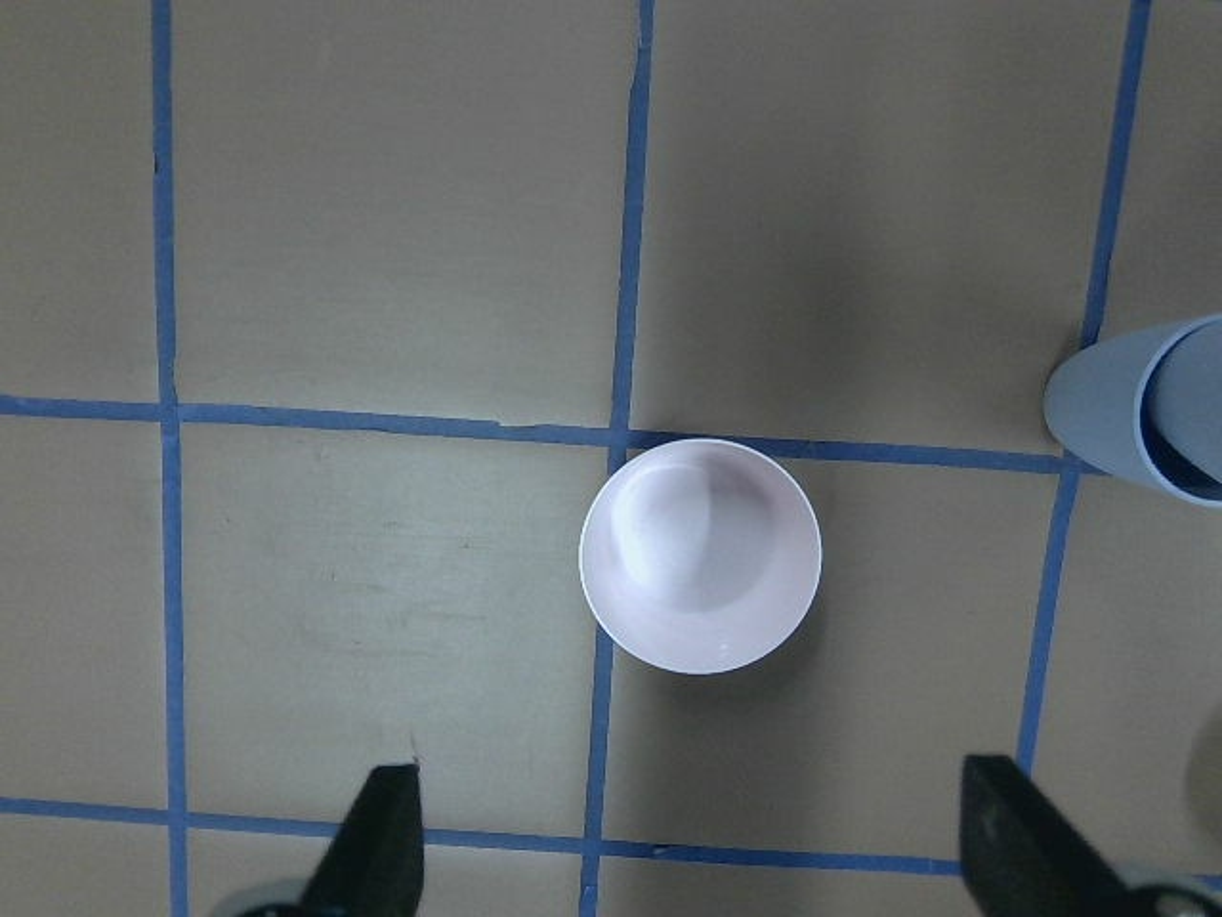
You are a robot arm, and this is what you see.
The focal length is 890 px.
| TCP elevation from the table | 318 millimeters |
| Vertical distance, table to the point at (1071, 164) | 0 millimeters |
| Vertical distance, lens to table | 466 millimeters |
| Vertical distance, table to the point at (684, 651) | 35 millimeters |
